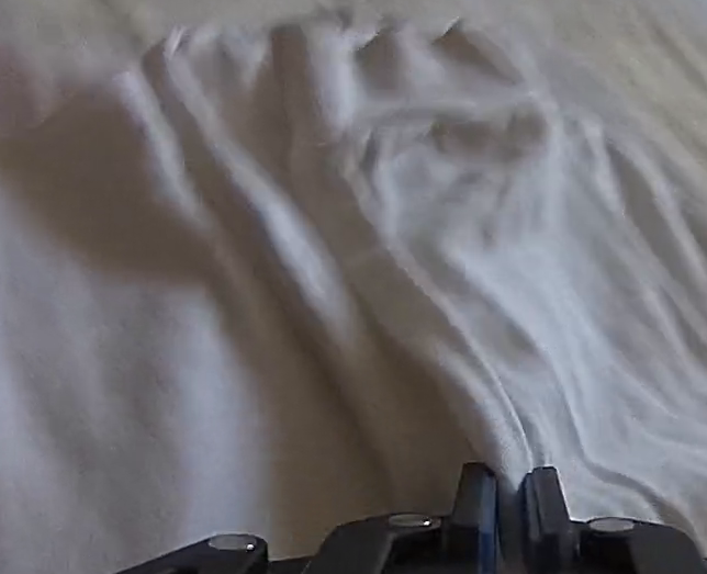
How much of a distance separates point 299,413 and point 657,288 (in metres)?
0.133

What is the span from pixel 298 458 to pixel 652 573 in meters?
0.099

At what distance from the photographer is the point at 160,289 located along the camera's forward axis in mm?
182

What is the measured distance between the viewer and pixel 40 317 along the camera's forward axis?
16.7 centimetres

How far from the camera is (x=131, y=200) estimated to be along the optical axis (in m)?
0.189

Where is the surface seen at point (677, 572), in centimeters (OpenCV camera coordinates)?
(3.4, 3.1, 8.0)

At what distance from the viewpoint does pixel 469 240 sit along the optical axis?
0.191 m

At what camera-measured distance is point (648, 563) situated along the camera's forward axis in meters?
0.083

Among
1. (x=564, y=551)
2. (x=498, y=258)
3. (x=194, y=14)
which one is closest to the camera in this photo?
(x=564, y=551)

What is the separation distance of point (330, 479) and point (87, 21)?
0.160 m

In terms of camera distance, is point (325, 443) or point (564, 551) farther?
point (325, 443)

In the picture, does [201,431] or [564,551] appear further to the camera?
[201,431]

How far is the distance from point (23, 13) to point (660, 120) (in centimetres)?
25.6

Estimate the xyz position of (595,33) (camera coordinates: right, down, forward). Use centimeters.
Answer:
(11.0, -12.0, 35.7)

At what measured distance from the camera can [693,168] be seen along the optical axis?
31.3 centimetres

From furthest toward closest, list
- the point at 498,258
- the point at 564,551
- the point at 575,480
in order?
the point at 498,258 → the point at 575,480 → the point at 564,551

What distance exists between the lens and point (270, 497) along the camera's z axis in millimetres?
161

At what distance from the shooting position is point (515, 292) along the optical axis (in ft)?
0.616

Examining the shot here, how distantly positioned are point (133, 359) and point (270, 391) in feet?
0.100

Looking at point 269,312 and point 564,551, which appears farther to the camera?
point 269,312

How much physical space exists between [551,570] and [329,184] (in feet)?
0.404

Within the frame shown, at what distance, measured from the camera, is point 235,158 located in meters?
0.200

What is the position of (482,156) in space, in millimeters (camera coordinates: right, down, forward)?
(33, -34, 211)
